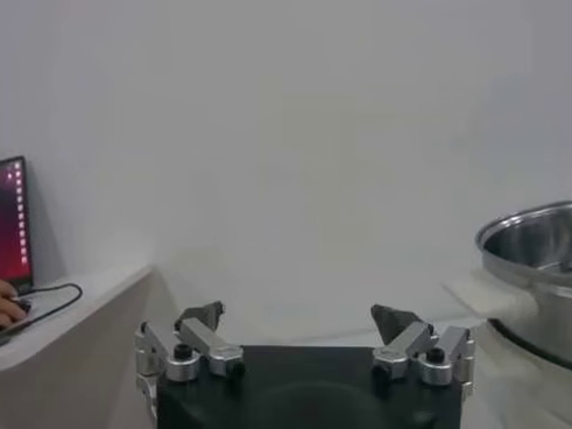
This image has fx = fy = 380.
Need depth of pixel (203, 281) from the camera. About 72.9 cm
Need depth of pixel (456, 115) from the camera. About 63.4 cm
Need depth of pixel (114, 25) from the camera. About 69.2 cm
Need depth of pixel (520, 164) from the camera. About 62.9 cm
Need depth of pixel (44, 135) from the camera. About 73.4 cm
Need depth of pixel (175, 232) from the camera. About 72.3 cm
